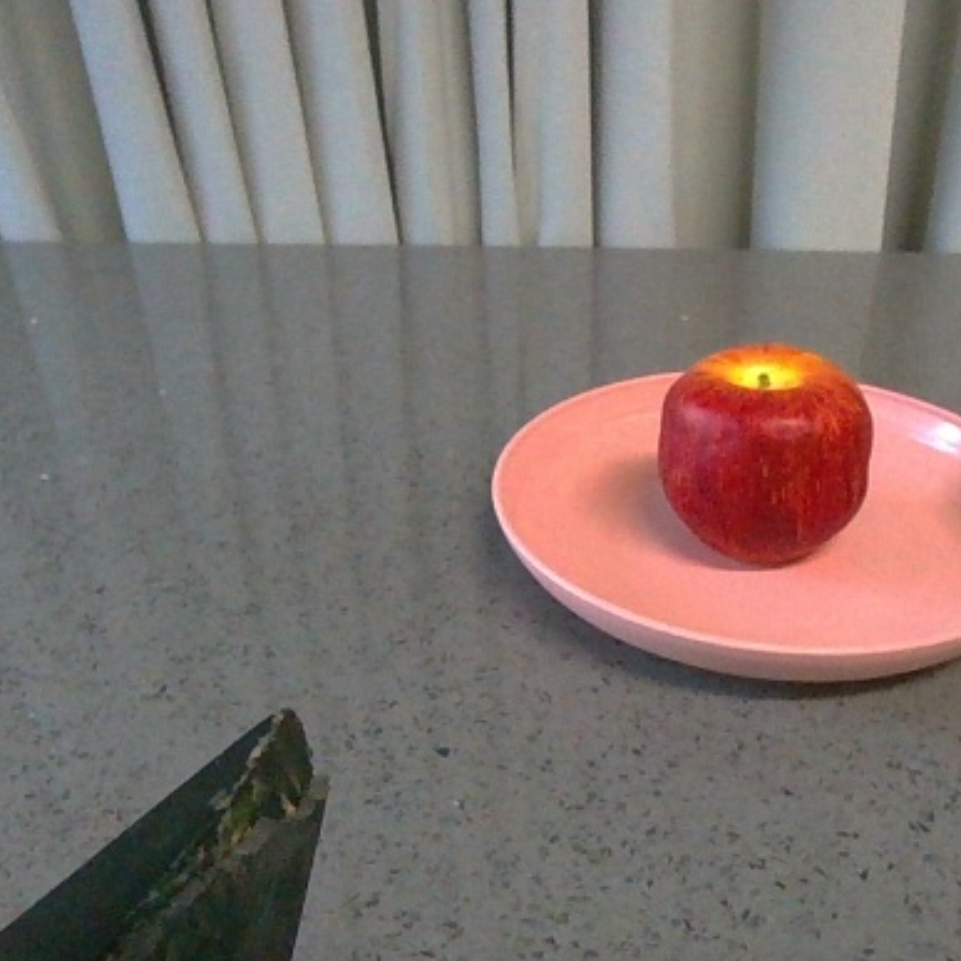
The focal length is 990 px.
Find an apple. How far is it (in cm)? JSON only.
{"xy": [766, 428], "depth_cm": 30.2}
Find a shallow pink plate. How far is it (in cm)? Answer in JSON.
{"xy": [954, 550], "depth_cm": 34.8}
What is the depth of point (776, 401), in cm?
30.7
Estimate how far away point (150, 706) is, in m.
0.281
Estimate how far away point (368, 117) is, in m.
0.678
